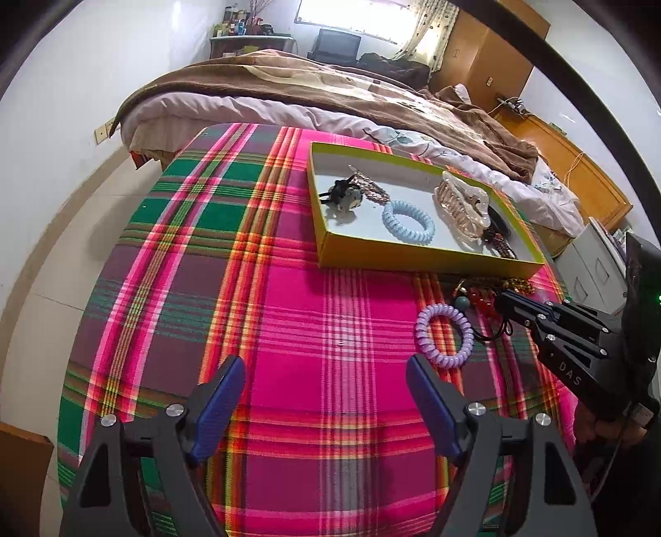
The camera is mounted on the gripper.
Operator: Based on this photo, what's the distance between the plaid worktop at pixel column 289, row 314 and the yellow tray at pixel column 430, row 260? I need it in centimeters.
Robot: 11.7 centimetres
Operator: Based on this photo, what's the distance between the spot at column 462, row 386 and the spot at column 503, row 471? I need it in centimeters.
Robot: 8.5 centimetres
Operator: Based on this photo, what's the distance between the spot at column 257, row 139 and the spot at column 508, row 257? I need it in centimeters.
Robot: 35.1 centimetres
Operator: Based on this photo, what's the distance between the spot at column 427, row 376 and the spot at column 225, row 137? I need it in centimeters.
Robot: 35.2 centimetres
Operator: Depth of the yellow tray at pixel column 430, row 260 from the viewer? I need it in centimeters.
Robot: 19.1 centimetres
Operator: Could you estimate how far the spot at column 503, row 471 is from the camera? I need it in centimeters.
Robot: 11.8 centimetres
